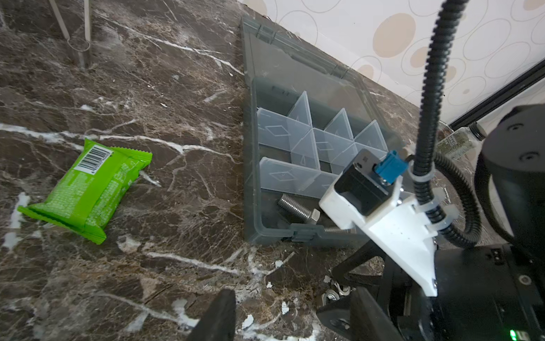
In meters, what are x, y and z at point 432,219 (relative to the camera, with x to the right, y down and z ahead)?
(0.105, 0.030, 0.146)

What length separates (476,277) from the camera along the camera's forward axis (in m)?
0.136

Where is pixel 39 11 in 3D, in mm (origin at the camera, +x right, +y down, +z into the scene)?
(-249, -160, 273)

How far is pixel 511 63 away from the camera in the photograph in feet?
2.019

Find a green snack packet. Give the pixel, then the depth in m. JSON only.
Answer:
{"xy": [92, 189], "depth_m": 0.193}

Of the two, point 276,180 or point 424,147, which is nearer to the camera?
point 424,147

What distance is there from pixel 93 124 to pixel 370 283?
309mm

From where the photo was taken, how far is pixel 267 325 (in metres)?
0.220

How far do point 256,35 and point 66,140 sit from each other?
1.144ft

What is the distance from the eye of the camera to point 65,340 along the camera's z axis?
0.166 meters

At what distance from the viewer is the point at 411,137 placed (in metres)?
0.562

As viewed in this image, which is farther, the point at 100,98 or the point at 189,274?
the point at 100,98

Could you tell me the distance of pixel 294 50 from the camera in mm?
487

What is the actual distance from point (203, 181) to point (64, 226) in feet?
0.368

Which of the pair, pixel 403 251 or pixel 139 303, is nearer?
pixel 403 251

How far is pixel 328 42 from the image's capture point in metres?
0.593

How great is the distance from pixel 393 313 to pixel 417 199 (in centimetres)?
7.2

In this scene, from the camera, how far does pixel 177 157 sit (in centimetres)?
26.1
